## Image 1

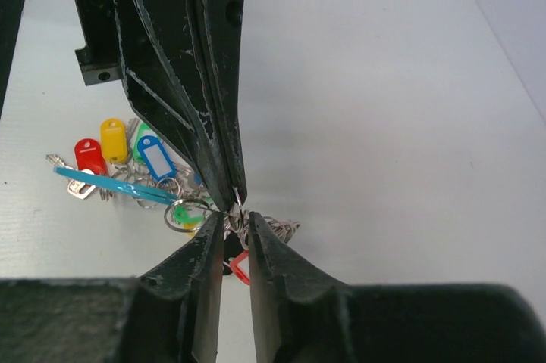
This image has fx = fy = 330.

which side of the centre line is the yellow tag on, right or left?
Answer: left
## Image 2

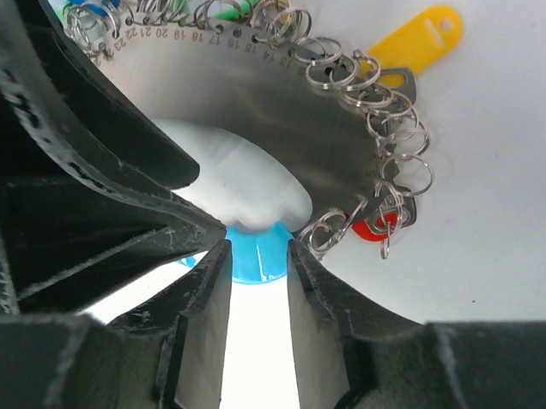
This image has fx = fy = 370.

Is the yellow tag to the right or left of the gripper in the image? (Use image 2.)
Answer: right
